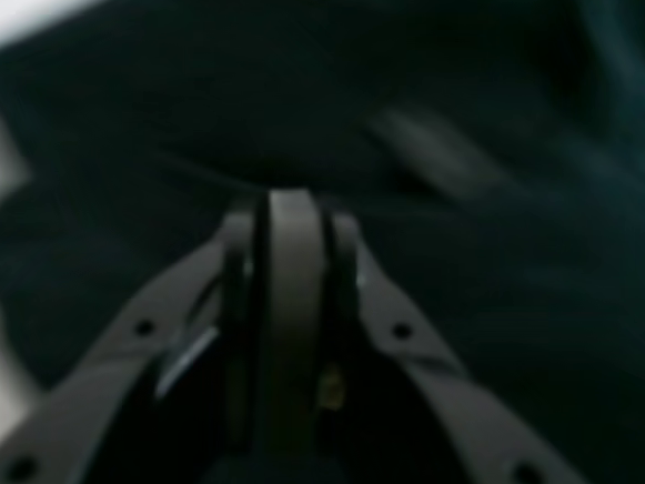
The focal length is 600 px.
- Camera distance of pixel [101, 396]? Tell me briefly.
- Along the camera's viewing axis, pixel [101, 396] is 2.7 inches out.
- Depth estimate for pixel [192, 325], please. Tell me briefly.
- The camera sees pixel [192, 325] at a depth of 3.4 inches.
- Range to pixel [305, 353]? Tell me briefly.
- Looking through the camera, pixel [305, 353] is about 3.9 inches away.
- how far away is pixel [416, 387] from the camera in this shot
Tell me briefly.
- Relative to the camera, pixel [416, 387] sits at a depth of 3.0 inches.
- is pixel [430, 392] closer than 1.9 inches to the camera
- No.
